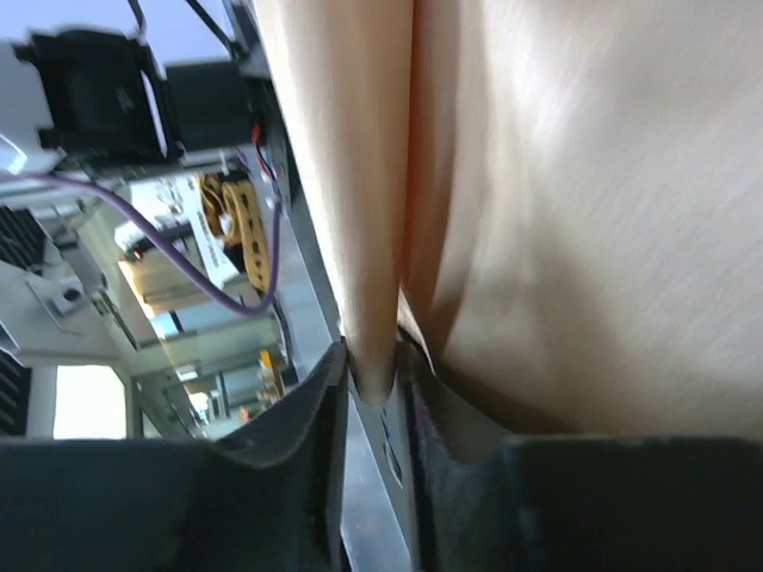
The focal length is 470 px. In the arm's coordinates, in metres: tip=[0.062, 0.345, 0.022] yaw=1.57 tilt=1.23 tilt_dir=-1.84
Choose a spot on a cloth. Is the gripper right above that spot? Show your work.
Cloth: at (539, 169)
Spot straight below the gripper: (373, 352)
Gap right in the image ≈ 0.046 m
Gap up in the image ≈ 0.075 m
Image right, in the arm's axes = (cos(yaw), sin(yaw)) = (cos(1.57), sin(1.57)) = (0.001, 1.000)
Image up, in the arm's axes = (-sin(yaw), cos(yaw)) = (-1.000, 0.001)
Move = gap right · image right + gap up · image up = 0.046 · (0.001, 1.000) + 0.075 · (-1.000, 0.001) = (-0.075, 0.046) m
New position = tip + move = (0.062, 0.345) + (-0.075, 0.046) = (-0.013, 0.391) m
Distance to move = √((-0.075)² + 0.046²) = 0.088 m
Lined up (within 0.02 m)? 0.088 ≥ 0.02, so no
